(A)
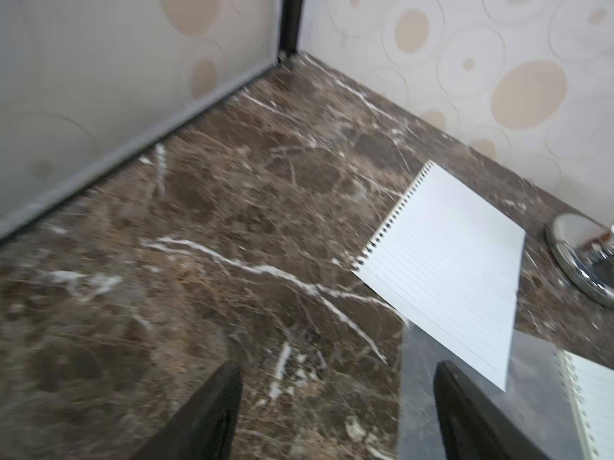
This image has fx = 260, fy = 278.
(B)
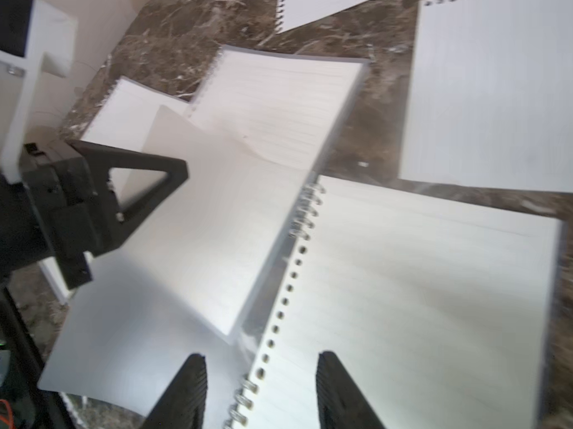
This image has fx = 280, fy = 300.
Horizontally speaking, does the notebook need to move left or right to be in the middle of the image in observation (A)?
left
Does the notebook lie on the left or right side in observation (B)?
right
